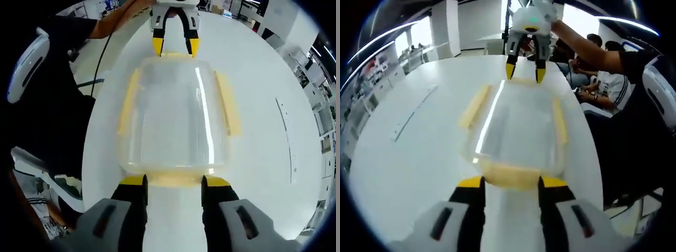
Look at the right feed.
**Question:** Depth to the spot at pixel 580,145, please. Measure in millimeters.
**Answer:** 229 mm from the camera.

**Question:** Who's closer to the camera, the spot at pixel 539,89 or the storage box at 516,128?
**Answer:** the storage box at 516,128

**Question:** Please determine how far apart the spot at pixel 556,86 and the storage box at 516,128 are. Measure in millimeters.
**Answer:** They're about 291 mm apart.

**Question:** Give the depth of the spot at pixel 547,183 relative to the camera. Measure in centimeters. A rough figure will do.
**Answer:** 9 cm, roughly.

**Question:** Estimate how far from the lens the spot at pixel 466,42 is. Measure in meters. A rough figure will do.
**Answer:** Around 3.57 m.

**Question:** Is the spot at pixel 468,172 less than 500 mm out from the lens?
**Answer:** yes

